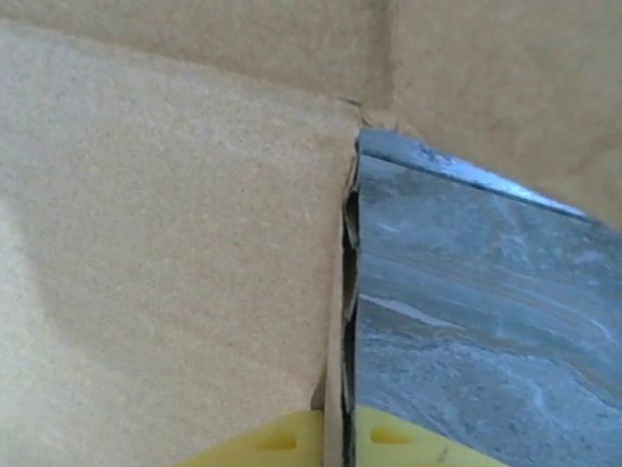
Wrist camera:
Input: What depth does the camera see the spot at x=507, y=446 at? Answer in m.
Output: Roughly 0.275 m from the viewpoint.
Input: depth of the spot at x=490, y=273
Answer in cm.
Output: Looks like 34.1 cm.
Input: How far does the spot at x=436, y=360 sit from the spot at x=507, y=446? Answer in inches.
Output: Around 2.0 in.
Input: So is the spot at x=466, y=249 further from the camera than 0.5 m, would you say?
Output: No
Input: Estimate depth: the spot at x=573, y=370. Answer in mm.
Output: Looks like 301 mm.
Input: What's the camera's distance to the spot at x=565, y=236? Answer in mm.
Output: It's 361 mm away.
